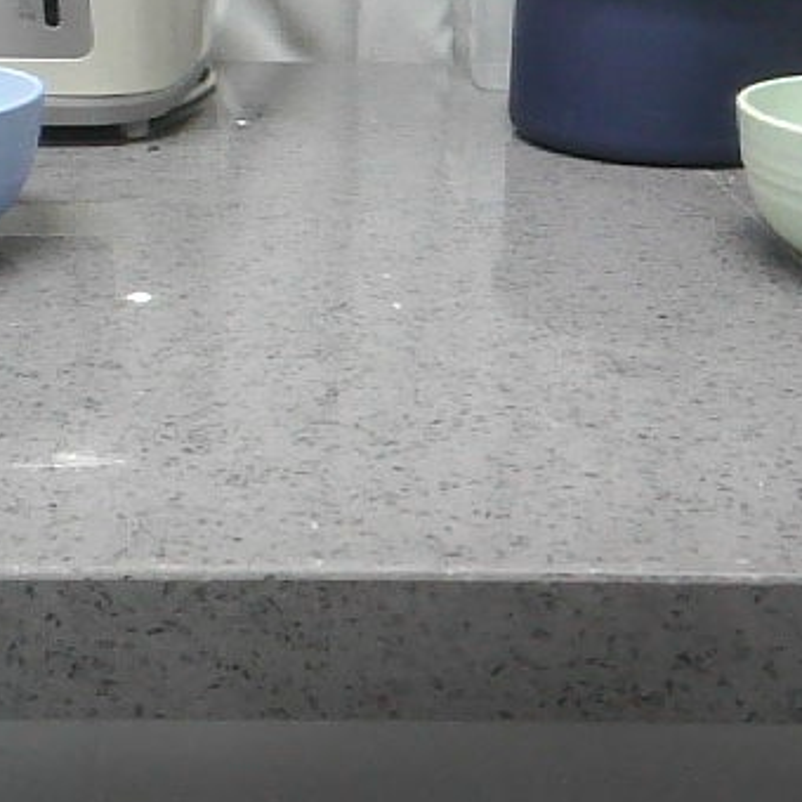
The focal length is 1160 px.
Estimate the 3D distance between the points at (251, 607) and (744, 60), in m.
0.392
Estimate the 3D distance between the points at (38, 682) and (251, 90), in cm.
72.2
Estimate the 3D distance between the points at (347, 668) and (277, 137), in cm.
69.0
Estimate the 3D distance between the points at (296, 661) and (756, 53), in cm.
39.5
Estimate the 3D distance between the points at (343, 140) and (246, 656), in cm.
68.8
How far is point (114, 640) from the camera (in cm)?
25.0
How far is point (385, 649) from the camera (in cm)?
25.1
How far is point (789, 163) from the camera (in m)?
0.371
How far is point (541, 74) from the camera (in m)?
0.564
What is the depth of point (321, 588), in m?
0.245
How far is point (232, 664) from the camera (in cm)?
25.2
